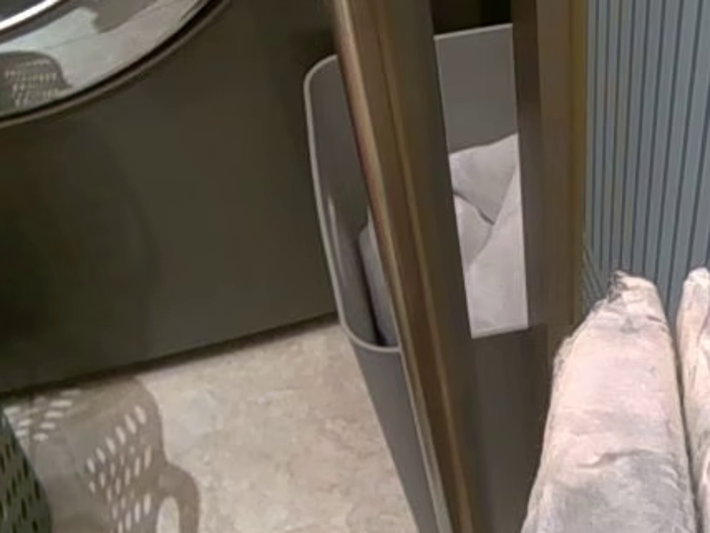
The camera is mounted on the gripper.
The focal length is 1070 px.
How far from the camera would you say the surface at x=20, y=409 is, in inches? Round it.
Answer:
38 in
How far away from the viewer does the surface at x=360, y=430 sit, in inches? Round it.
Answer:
35 in
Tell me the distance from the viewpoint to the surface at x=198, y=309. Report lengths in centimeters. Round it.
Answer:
91 cm
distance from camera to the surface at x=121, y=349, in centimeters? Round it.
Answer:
93 cm
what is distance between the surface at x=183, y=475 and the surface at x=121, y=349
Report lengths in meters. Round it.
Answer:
0.12 m
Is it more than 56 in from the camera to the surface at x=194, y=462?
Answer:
No
